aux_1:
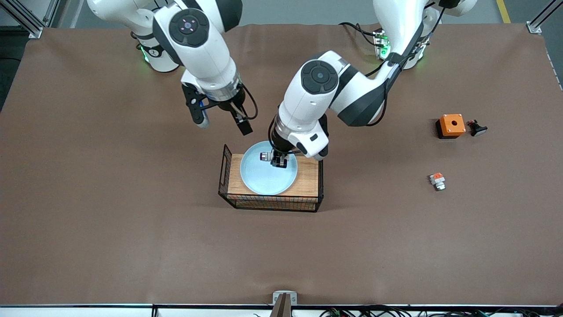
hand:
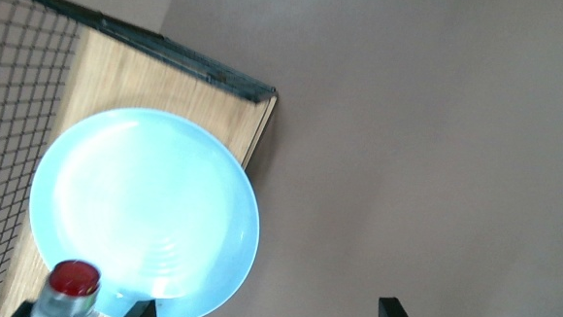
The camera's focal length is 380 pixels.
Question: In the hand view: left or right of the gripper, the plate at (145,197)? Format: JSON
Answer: {"result": "left"}

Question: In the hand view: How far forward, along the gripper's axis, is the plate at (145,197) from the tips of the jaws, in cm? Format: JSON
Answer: {"result_cm": 14.5}

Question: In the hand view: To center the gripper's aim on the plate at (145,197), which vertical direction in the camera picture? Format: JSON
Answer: {"result": "up"}

